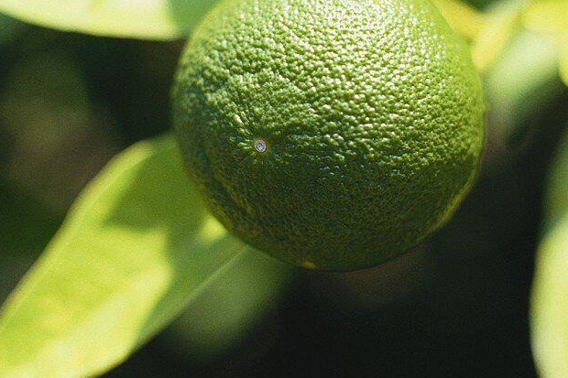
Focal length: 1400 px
Operator: Calculate the distance from the green citrus fruit located at <330, 116> to the spot at pixel <561, 289>.
Robot: 8 centimetres
Operator: From the camera, how far is the green citrus fruit located at <330, 116>?
Robot: 23 centimetres
Operator: Please tell me the depth of the spot at pixel <133, 252> as seen from the camera.
Robot: 26 centimetres
Operator: Pick the nearer of the spot at pixel <561, 289> and the spot at pixel <336, 25>.
Robot: the spot at pixel <336, 25>
Operator: What is the distance between the camera and the spot at pixel <243, 83>?
Robot: 24 centimetres
Operator: Any idea how far the spot at pixel <133, 252> is from the spot at pixel <336, 25>?
Robot: 6 centimetres
